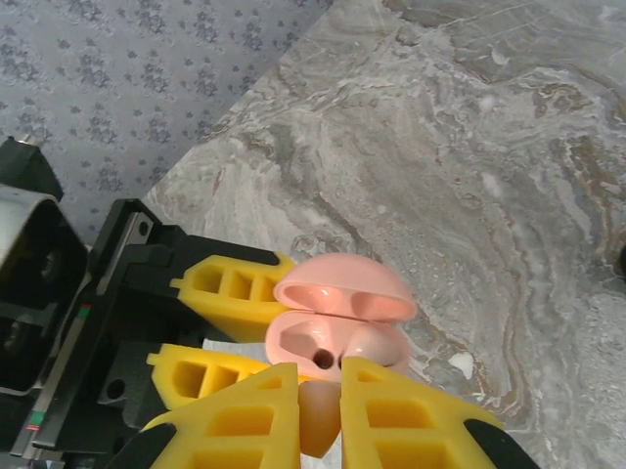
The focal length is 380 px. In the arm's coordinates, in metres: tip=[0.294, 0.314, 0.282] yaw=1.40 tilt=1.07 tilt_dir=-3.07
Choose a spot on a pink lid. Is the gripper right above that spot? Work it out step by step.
Pink lid: at (335, 283)
Spot straight below the gripper: (318, 379)
Error right in the image ≈ 0.001 m
Error up in the image ≈ 0.032 m
Image right, in the arm's axes = (cos(yaw), sin(yaw)) = (cos(1.40), sin(1.40)) = (0.170, 0.985)
Image up, in the arm's axes = (-sin(yaw), cos(yaw)) = (-0.985, 0.170)
Move = error right × image right + error up × image up = 0.001 × (0.170, 0.985) + 0.032 × (-0.985, 0.170) = (-0.031, 0.006) m
Goal = tip + move = (0.294, 0.314) + (-0.031, 0.006) = (0.263, 0.320) m
Length of the move = √((-0.031)² + 0.006²) = 0.032 m
Lined up (within 0.02 m)? 0.032 ≥ 0.02, so no
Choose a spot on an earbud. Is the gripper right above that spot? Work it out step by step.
Earbud: at (370, 344)
Spot straight below the gripper: (318, 379)
Error right in the image ≈ 0.006 m
Error up in the image ≈ 0.015 m
Image right, in the arm's axes = (cos(yaw), sin(yaw)) = (cos(1.40), sin(1.40)) = (0.170, 0.985)
Image up, in the arm's axes = (-sin(yaw), cos(yaw)) = (-0.985, 0.170)
Move = error right × image right + error up × image up = 0.006 × (0.170, 0.985) + 0.015 × (-0.985, 0.170) = (-0.014, 0.008) m
Goal = tip + move = (0.294, 0.314) + (-0.014, 0.008) = (0.280, 0.322) m
Length of the move = √((-0.014)² + 0.008²) = 0.016 m
Lined up (within 0.02 m)? 0.016 < 0.02, so yes
